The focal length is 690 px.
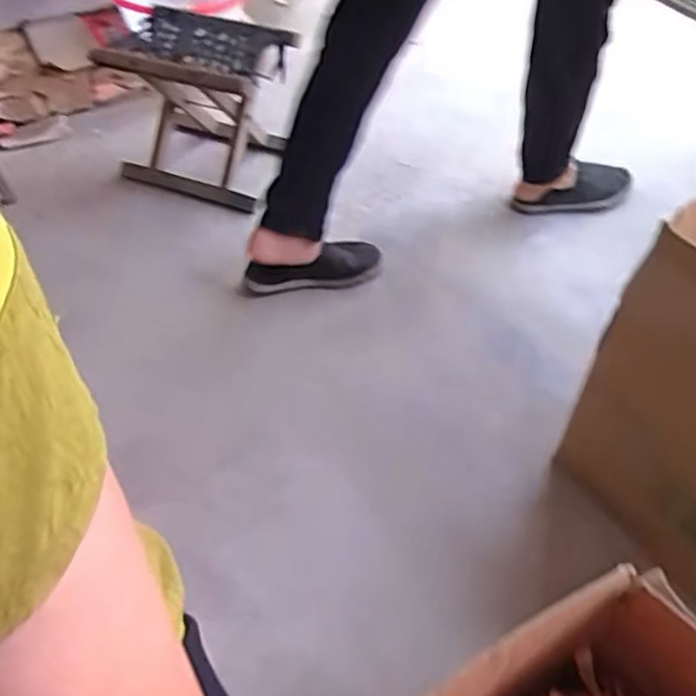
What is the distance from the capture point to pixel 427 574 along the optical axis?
0.897 meters

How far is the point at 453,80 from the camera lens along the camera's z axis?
1647mm

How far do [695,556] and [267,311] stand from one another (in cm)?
75.1

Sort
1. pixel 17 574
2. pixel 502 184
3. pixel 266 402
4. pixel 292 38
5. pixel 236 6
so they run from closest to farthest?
pixel 17 574, pixel 266 402, pixel 292 38, pixel 502 184, pixel 236 6

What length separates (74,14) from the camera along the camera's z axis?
1.838 metres

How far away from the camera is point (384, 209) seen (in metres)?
1.373

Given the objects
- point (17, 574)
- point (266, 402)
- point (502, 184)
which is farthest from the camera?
point (502, 184)

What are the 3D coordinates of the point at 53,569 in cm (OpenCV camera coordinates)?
(-8.7, 6.5, 20.5)

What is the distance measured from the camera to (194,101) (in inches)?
55.24

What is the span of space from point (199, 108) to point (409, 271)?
1.900 ft

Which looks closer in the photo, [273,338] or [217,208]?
[273,338]

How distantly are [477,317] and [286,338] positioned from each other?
1.086 feet

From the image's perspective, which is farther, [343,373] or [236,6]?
[236,6]

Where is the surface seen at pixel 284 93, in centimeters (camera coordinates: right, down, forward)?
(-12.6, -50.9, 139.1)

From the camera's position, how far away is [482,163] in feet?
4.872

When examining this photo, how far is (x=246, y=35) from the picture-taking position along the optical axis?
51.75 inches

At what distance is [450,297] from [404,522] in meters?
0.447

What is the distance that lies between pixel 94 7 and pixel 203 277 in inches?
41.38

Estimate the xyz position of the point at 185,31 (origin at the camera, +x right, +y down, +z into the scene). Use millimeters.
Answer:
(-312, -608, 1340)

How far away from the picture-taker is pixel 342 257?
1233mm

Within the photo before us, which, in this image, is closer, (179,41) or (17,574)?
(17,574)

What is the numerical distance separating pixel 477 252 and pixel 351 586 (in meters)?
0.676

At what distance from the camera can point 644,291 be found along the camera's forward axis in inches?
28.18
